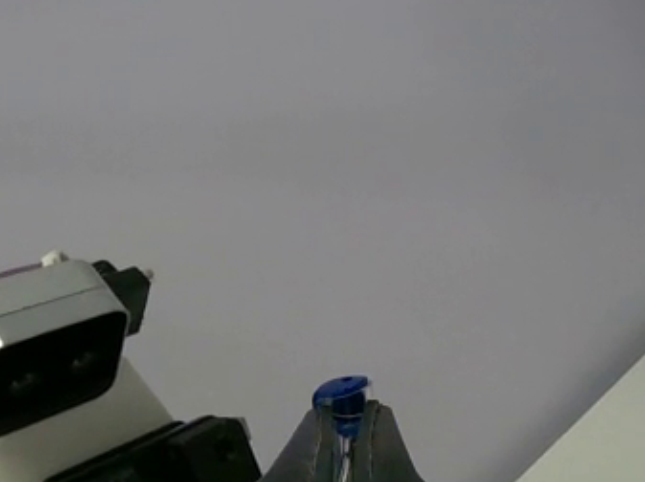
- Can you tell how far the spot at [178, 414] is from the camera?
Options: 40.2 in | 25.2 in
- 25.2 in
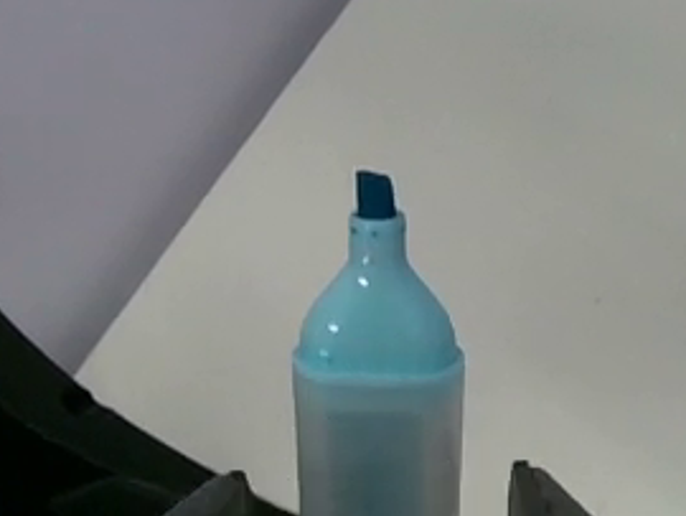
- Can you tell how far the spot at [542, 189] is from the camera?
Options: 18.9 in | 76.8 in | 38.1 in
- 18.9 in
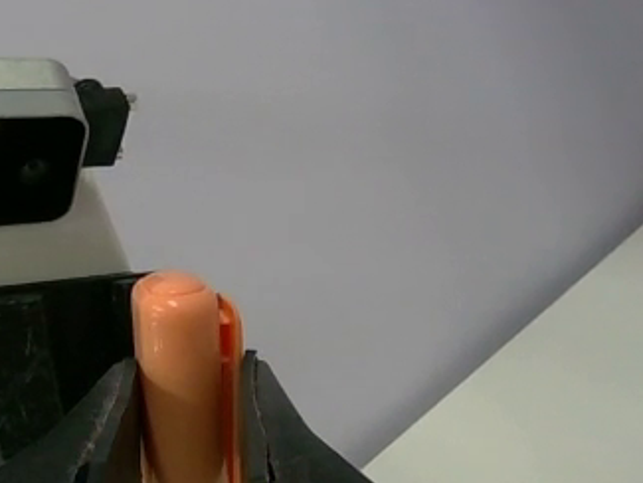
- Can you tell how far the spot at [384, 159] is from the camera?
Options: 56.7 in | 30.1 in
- 30.1 in
